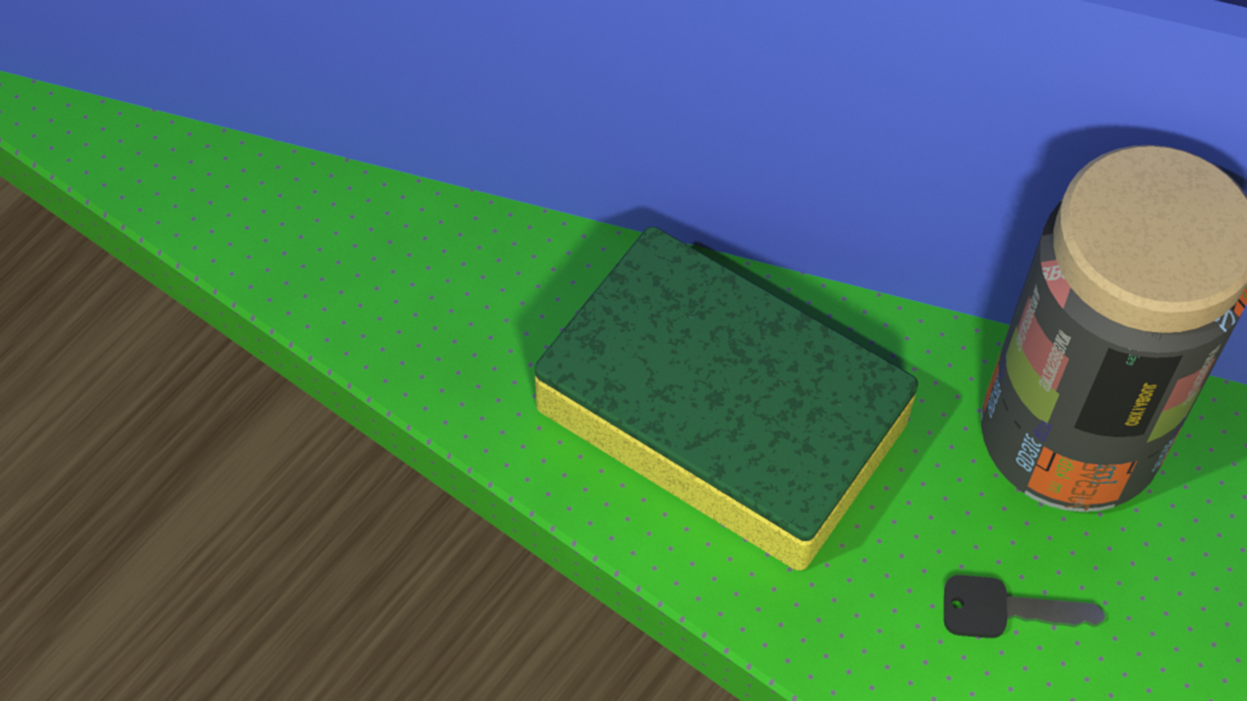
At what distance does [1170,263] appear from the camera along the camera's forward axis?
588 mm

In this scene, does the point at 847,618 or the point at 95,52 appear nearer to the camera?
the point at 847,618

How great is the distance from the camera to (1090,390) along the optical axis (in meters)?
0.622

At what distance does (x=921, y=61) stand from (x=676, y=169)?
11.1cm

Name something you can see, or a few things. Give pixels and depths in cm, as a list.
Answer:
- sponge [725, 395]: 67.9 cm
- key [999, 608]: 67.2 cm

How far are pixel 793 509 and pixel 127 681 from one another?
95.2 centimetres

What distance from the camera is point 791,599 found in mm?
675

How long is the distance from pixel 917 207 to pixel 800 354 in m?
0.061

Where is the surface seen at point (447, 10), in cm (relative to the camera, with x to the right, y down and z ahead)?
(-5.6, -10.8, 66.7)

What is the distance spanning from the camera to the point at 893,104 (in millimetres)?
644

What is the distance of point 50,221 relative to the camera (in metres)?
1.694

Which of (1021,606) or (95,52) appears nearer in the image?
(1021,606)

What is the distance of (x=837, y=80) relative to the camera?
642 millimetres

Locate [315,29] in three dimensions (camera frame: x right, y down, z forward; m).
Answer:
(-0.102, -0.106, 0.696)

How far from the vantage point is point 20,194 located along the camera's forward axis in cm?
170.6

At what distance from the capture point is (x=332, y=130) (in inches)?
29.34

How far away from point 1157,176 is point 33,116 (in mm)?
402

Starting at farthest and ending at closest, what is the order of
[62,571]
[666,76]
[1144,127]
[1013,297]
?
[62,571] > [1013,297] > [666,76] > [1144,127]
